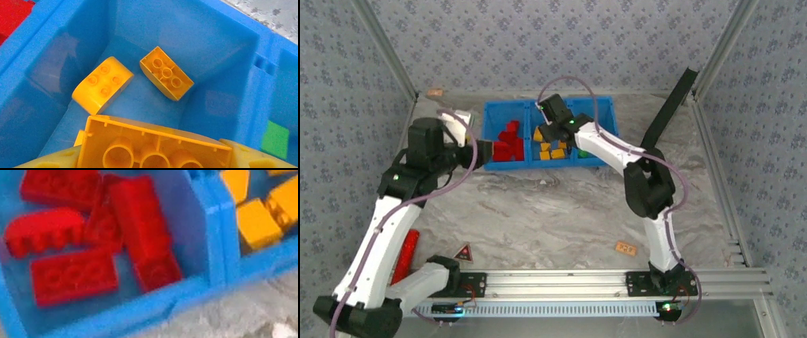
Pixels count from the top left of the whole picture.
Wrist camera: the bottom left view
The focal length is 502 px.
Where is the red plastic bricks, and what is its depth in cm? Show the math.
Location: (73, 276)
Edge pixels: (33, 285), (114, 267)
Apparent size = √((114 − 33)² + (285 − 267)²) = 83 px
True size ≈ 6.3 cm
Depth = focal length × true size ÷ apparent size = 502 × 6.3 ÷ 83 = 38.1 cm
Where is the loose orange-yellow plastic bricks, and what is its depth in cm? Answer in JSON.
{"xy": [259, 224], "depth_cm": 41.4}
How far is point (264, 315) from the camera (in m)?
0.410
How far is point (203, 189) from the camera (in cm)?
33.5
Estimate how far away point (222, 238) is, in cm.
34.1
